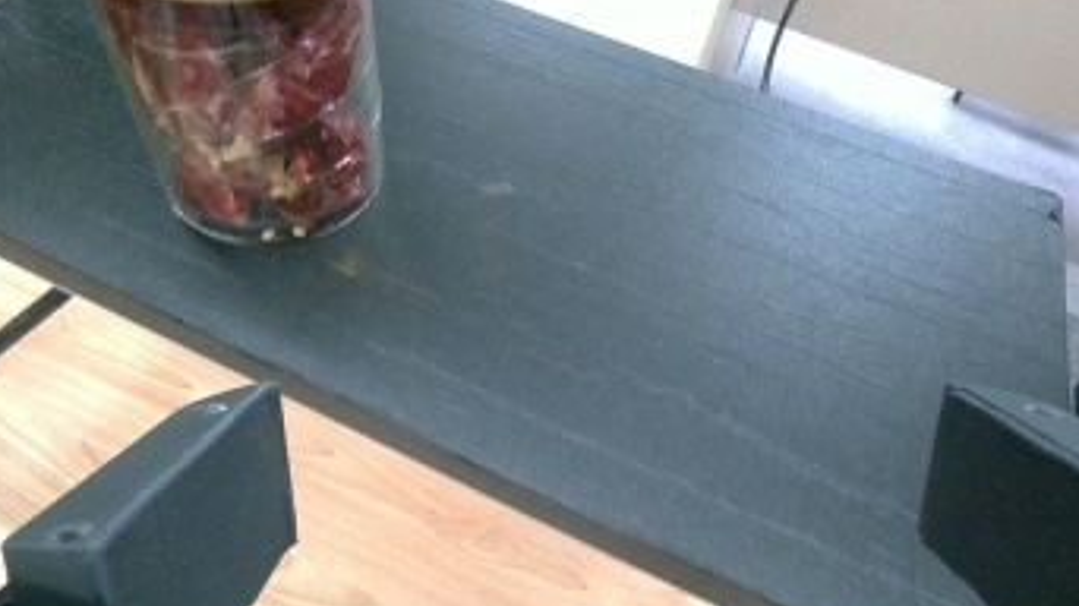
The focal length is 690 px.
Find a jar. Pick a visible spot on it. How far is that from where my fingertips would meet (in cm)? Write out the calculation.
Where the fingertips would meet: pixel (601, 415), depth ≈ 11.2 cm
Jar: pixel (244, 58), depth ≈ 15.1 cm
Ahead = object depth − fingertip depth = 15.1 − 11.2 = 3.9 cm
Right of the fingertips ≈ -7.6 cm
Down from the fingertips ≈ -7.6 cm
Distance = √(ahead² + right² + down²) = √(3.9² + (-7.6)² + (-7.6)²) = 11.4 cm
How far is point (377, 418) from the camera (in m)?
0.17
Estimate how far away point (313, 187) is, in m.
0.18
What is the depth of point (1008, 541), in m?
0.08
